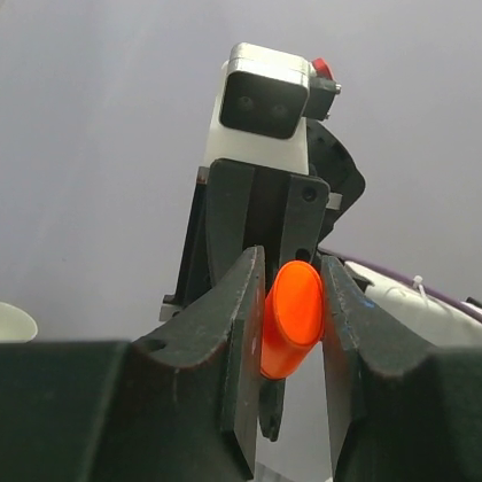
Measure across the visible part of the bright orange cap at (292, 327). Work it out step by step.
True size ≈ 3.1 cm
Edges: (290, 373), (296, 261)
Size in the image = √((296 − 290)² + (373 − 261)²) = 112 px
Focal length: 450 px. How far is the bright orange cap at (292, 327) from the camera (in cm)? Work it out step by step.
Depth = focal length × true size ÷ size in the image = 450 × 3.1 ÷ 112 = 12.5 cm
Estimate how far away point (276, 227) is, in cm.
22.4
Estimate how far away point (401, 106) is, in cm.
67.6
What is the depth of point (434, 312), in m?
0.38
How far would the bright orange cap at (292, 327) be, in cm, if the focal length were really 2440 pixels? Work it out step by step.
Depth = focal length × true size ÷ size in the image = 2440 × 3.1 ÷ 112 = 67.5 cm
